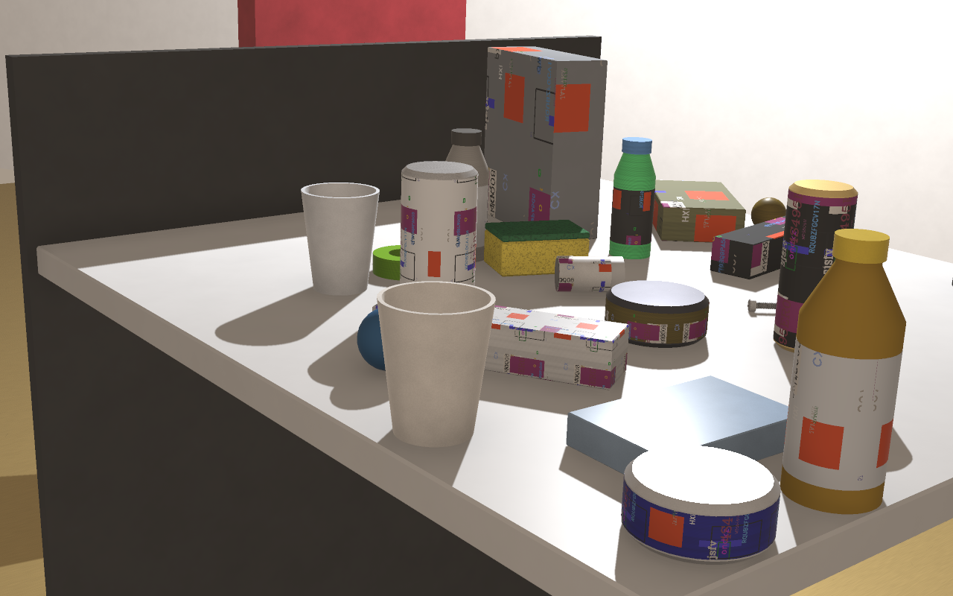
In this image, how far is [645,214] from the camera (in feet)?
4.122

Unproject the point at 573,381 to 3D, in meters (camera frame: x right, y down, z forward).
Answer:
(0.071, 0.061, 0.905)

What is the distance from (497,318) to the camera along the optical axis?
931 mm

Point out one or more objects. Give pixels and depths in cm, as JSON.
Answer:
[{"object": "ball", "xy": [767, 210], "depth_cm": 138.2}, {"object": "bottle", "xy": [844, 381], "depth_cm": 69.1}]

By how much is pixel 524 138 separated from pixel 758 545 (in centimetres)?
76.5

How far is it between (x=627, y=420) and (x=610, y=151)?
11.219ft

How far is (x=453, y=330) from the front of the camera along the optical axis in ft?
2.484

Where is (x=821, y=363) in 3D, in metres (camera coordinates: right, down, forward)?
(0.195, 0.037, 0.696)

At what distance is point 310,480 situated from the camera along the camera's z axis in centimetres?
153.2

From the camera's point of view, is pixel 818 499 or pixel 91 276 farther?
pixel 91 276

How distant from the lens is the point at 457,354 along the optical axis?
0.765m

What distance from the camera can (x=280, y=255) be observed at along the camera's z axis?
48.80 inches

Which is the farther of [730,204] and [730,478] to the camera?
[730,204]

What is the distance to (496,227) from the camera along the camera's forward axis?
1.207 metres

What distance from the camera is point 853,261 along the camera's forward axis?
0.688m

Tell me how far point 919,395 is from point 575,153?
50.9 centimetres

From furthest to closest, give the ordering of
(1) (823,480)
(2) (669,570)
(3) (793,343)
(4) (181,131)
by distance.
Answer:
(4) (181,131) > (3) (793,343) > (1) (823,480) > (2) (669,570)

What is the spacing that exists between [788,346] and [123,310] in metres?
0.570
